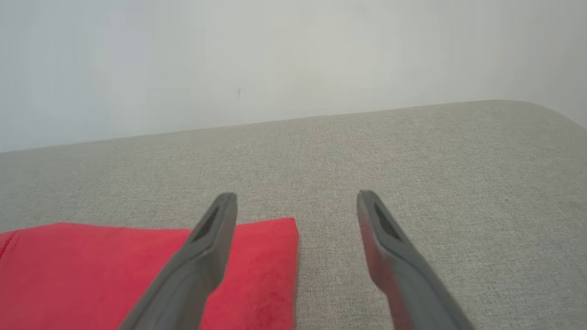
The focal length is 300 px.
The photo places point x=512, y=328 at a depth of 0.15m.
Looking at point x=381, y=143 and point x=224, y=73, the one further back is point x=224, y=73.
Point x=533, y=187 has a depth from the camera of 0.24m.
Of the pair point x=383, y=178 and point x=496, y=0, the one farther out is point x=496, y=0.
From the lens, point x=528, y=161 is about 0.28m away.
